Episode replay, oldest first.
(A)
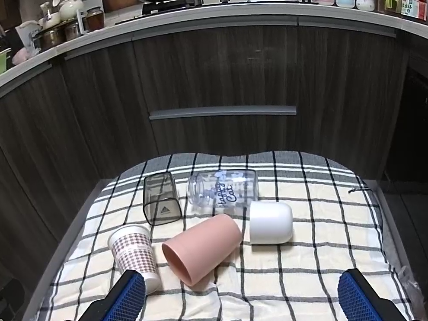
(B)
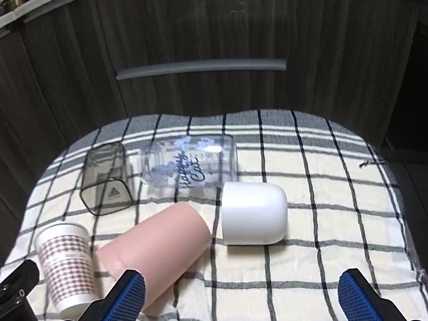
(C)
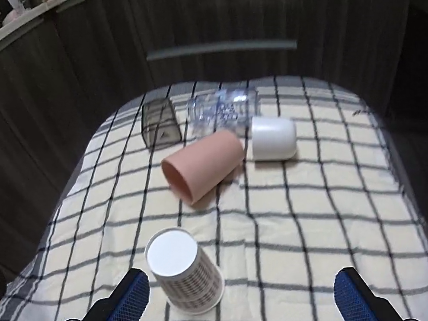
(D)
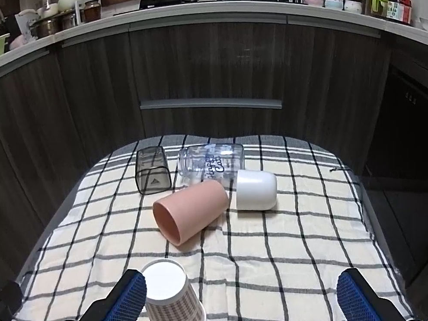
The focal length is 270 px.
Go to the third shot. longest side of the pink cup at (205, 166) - 12.1 cm
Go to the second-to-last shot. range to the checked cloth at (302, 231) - 32.9 cm
